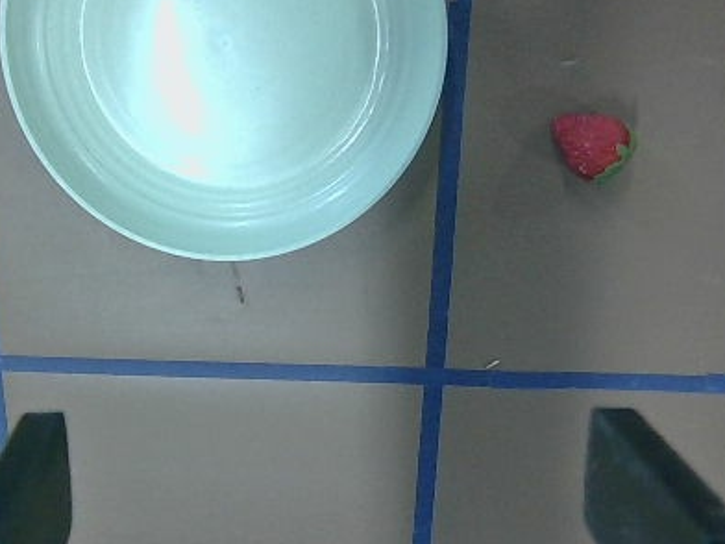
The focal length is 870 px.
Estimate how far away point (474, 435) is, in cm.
46.5
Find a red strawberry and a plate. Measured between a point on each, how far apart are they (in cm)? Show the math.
Red strawberry: at (596, 141), depth ≈ 38.2 cm
Plate: at (222, 8), depth ≈ 39.5 cm
Gap in the image plane ≈ 17.7 cm
Depth gap = 39.5 - 38.2 = 1.3 cm
Distance = sqrt(gap in the image plane^2 + depth gap^2) = sqrt(17.7^2 + 1.3^2) = 17.7 cm
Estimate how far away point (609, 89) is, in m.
0.399
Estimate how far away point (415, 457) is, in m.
0.473
